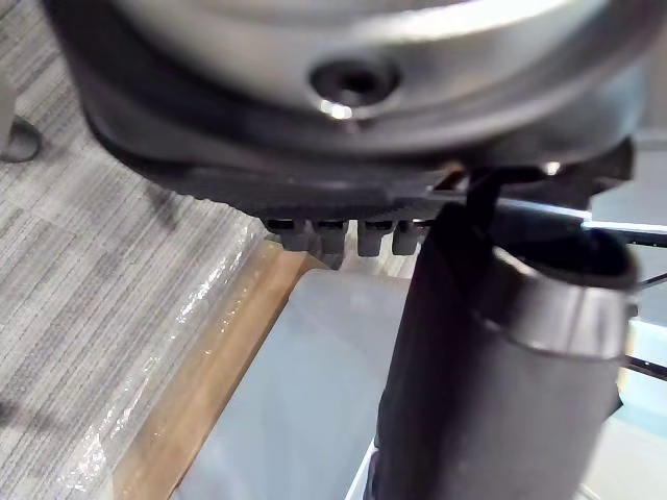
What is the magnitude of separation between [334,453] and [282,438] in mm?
89

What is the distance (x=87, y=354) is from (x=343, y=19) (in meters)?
0.725

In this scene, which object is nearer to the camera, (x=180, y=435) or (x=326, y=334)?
(x=326, y=334)

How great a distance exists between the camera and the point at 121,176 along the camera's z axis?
0.532 m

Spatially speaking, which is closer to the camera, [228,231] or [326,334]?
[326,334]

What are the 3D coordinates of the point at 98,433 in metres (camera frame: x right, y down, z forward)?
(-0.480, 0.320, 0.599)

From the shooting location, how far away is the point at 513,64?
0.133 ft

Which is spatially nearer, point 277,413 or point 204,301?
point 277,413

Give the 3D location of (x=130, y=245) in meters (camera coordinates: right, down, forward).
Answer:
(-0.391, -0.040, 0.563)

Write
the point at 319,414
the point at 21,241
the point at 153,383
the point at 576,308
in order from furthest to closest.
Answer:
1. the point at 153,383
2. the point at 21,241
3. the point at 319,414
4. the point at 576,308

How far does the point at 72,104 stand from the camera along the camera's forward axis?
18.55 inches

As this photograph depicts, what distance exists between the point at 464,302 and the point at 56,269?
67.3 cm

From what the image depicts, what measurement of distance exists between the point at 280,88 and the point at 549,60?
0.117 ft

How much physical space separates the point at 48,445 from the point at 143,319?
266 mm

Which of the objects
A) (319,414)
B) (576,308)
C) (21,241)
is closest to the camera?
(576,308)

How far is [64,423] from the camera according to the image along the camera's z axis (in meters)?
0.559

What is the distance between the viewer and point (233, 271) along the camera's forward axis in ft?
2.162

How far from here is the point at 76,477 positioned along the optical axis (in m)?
0.589

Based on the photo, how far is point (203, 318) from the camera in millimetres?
655

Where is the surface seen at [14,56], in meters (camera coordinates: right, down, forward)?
(-0.466, -0.294, 0.416)

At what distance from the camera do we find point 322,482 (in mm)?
307

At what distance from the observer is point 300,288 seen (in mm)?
507

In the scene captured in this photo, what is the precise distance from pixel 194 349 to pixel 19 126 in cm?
44.3
